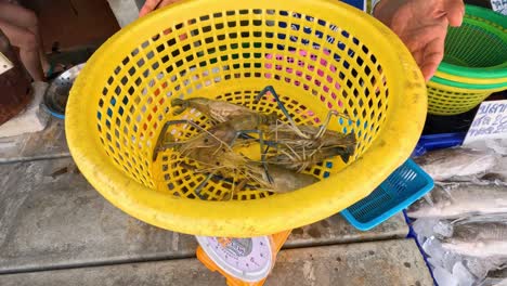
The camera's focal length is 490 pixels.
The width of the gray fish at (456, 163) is 0.3 feet.
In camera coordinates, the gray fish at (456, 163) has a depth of 4.7 feet.
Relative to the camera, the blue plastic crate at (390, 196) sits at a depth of 4.3 feet.
